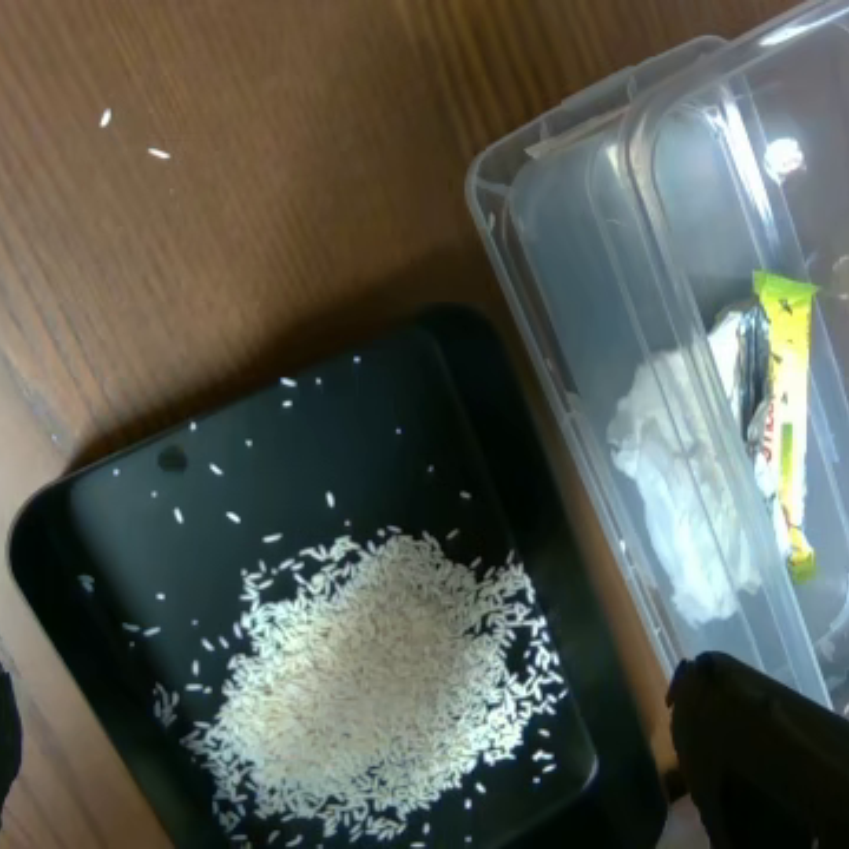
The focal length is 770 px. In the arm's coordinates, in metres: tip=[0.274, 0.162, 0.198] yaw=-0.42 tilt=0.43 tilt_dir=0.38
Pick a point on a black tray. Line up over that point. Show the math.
Black tray: at (399, 435)
Spot straight below the gripper: (169, 436)
Gap right in the picture ≈ 0.094 m
Gap up in the picture ≈ -0.003 m
Picture right, in the arm's axes = (cos(yaw), sin(yaw)) = (cos(-0.42), sin(-0.42)) = (0.913, -0.408)
Picture up, in the arm's axes = (-sin(yaw), cos(yaw)) = (0.408, 0.913)
Move = gap right × picture right + gap up × picture up = 0.094 × (0.913, -0.408) + (-0.003) × (0.408, 0.913) = (0.085, -0.041) m
New position = tip + move = (0.274, 0.162) + (0.085, -0.041) = (0.359, 0.121) m
Length of the move = √(0.085² + (-0.041)²) = 0.094 m
Lined up already (within 0.02 m)? 0.094 ≥ 0.02, so no
